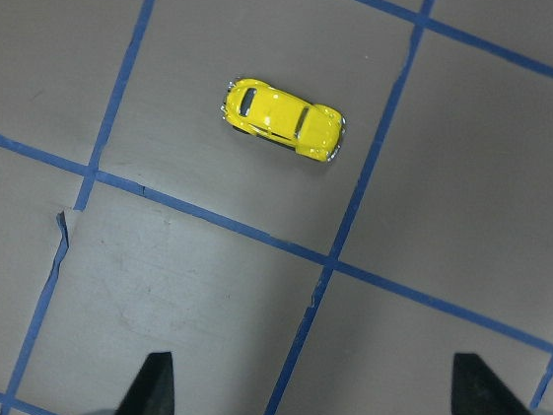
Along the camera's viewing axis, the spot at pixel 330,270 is 43.0 centimetres out.
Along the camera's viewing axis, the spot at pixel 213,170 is 42.0 centimetres out.
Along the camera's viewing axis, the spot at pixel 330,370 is 43.8 centimetres out.
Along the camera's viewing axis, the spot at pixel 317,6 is 41.0 centimetres out.
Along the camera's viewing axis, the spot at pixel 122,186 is 41.8 centimetres out.
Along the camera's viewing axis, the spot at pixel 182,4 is 40.6 centimetres out.
